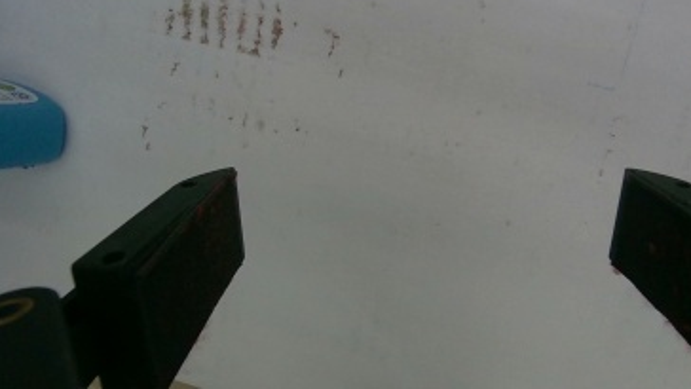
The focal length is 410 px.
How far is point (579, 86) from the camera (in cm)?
21.0
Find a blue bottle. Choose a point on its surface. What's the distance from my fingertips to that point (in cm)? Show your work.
Where the fingertips would meet: pixel (418, 193), depth ≈ 11.2 cm
Blue bottle: pixel (25, 118), depth ≈ 22.5 cm
Ahead = object depth - fingertip depth = 22.5 - 11.2 = 11.3 cm
Right of the fingertips ≈ -20.7 cm
Down from the fingertips ≈ -3.2 cm
Distance = sqrt(ahead^2 + right^2 + down^2) = sqrt(11.3^2 + (-20.7)^2 + (-3.2)^2) = 23.8 cm
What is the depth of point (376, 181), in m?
0.23
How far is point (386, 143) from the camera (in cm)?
22.6
